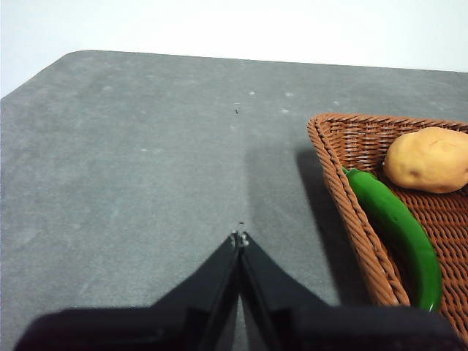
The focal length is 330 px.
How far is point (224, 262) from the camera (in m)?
0.10
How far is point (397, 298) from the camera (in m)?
0.18
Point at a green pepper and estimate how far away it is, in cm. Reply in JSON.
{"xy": [402, 233], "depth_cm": 25.2}
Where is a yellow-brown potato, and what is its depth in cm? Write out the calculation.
Position in the image: (426, 160)
Edge pixels: (425, 128), (425, 190)
Apparent size = 190 - 128 = 62 px
Real size ≈ 6.1 cm
Distance from the camera = focal length · real size / apparent size = 330 · 6.1 / 62 = 32.5 cm
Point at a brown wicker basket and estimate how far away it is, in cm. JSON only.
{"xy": [349, 140], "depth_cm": 36.9}
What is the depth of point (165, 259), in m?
0.26
